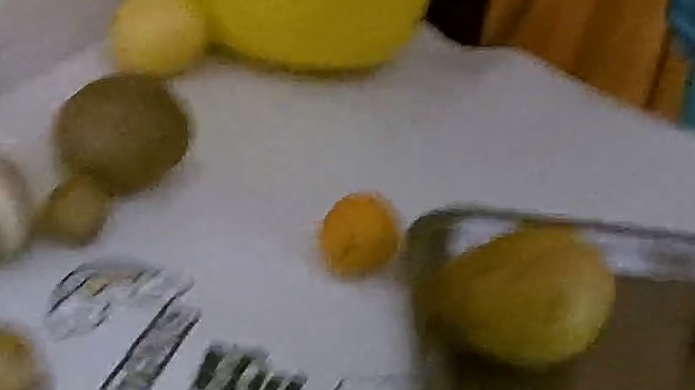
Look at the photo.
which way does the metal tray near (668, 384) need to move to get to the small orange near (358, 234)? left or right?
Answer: left
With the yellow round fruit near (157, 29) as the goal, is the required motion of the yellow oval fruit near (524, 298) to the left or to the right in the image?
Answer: left
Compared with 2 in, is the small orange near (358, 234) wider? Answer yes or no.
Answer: no
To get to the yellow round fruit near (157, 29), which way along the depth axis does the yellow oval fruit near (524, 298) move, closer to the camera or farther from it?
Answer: farther
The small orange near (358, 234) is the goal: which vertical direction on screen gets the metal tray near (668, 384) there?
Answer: up
